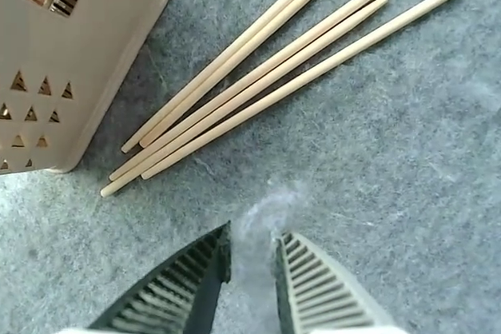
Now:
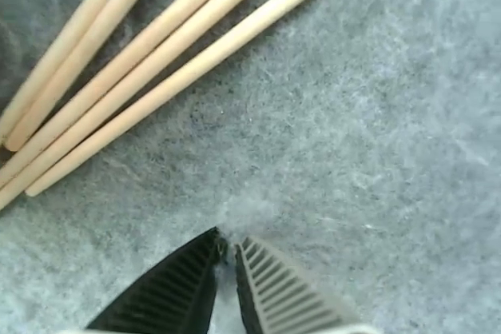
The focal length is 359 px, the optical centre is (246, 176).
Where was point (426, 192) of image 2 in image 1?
[412, 201]
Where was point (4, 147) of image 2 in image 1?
[139, 144]
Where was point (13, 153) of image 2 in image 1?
[142, 148]
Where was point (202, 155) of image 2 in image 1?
[255, 161]
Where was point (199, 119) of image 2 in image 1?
[257, 137]
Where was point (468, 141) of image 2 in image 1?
[440, 165]
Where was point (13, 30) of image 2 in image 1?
[163, 78]
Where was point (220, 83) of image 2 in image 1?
[273, 116]
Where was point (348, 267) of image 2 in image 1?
[355, 260]
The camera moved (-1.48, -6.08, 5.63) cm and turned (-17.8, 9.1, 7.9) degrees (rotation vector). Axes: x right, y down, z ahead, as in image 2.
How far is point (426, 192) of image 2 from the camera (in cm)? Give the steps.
Match in image 1: (412, 201)
Lens distortion: small
Without the rotation = (412, 201) rotated by (17.8, -9.1, -7.9) degrees = (345, 71)
Shift in y = 71 − 192 = -121 px
Pixels from centre = 71 − 176 = -105 px
Depth = (focal length × move down − pixels from centre × move ahead) ÷ shift = (359 × (-6.08) − (-105) × 5.63) ÷ (-121) = (-2182.72 − (-591.15)) ÷ (-121) = -1591.57 ÷ (-121) = 13.2 cm
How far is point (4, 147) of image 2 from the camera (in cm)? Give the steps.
Match in image 1: (139, 144)
Lens distortion: small
Without the rotation = (139, 144) rotated by (17.8, -9.1, -7.9) degrees = (49, 40)
Shift in y = 40 − 147 = -107 px
Pixels from centre = 40 − 176 = -136 px
Depth = (focal length × move down − pixels from centre × move ahead) ÷ shift = (359 × (-6.08) − (-136) × 5.63) ÷ (-107) = (-2182.72 − (-765.68)) ÷ (-107) = -1417.04 ÷ (-107) = 13.2 cm
